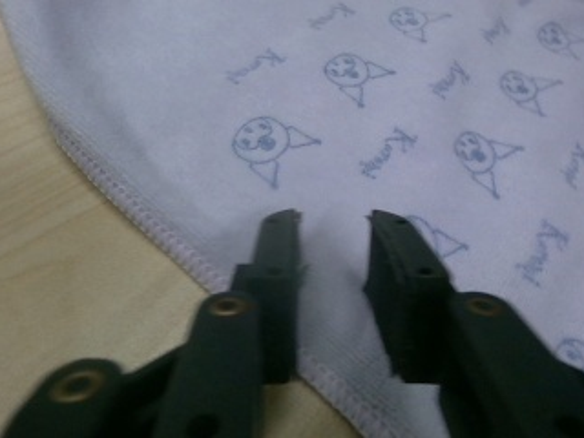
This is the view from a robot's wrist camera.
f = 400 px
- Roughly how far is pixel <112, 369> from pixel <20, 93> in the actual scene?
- 112 mm
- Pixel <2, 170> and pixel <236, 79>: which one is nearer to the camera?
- pixel <2, 170>
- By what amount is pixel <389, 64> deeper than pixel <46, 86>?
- 60 mm
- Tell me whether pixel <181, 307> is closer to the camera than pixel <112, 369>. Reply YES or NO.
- NO
